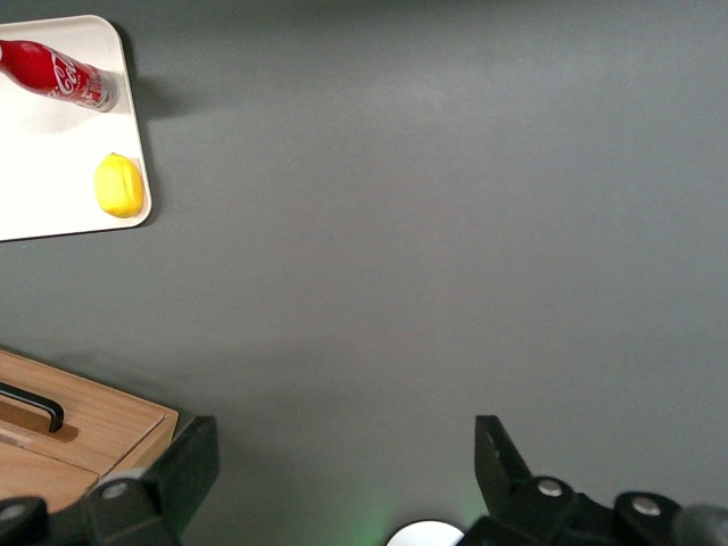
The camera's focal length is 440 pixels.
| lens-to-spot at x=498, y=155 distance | 590 mm. |
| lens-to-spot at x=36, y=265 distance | 617 mm. |
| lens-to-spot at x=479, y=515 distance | 683 mm. |
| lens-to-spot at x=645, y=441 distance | 664 mm. |
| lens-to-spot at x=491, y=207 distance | 602 mm. |
